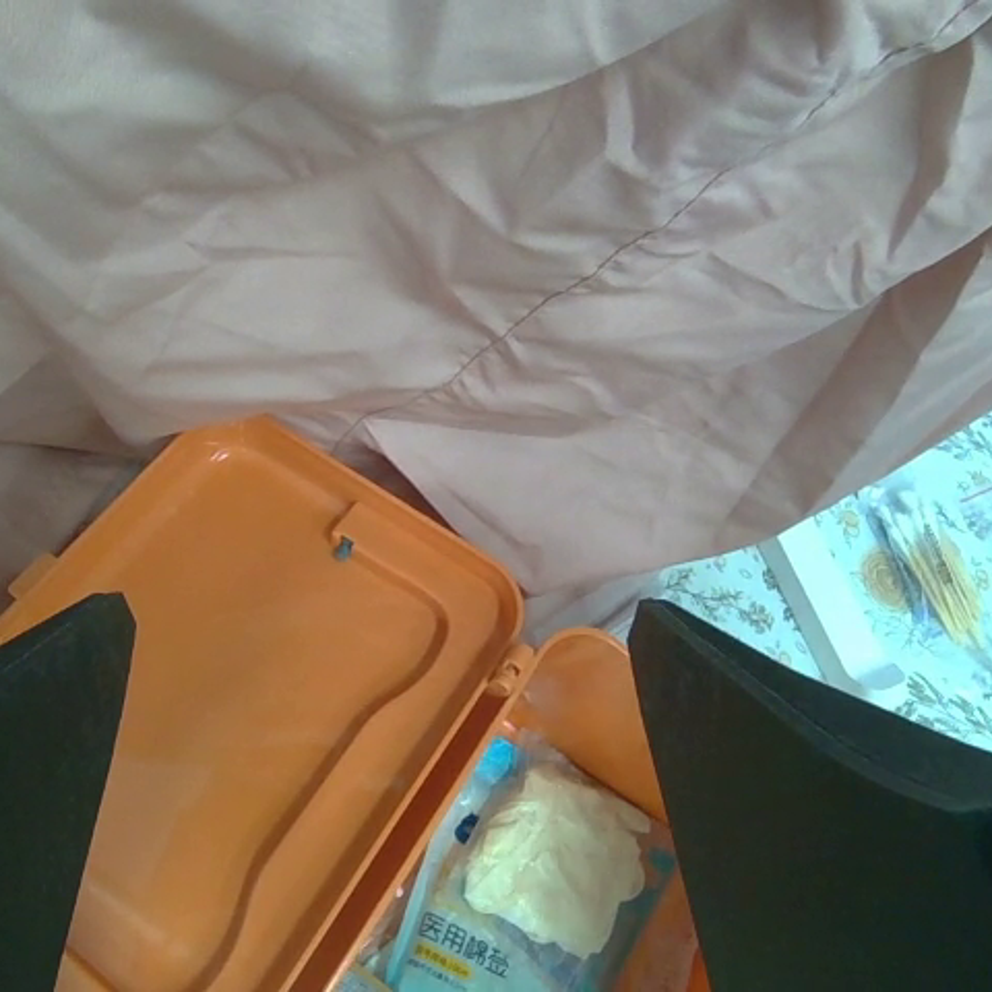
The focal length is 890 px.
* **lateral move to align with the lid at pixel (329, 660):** left by 2.4 centimeters
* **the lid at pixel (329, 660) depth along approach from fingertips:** 9.1 centimeters
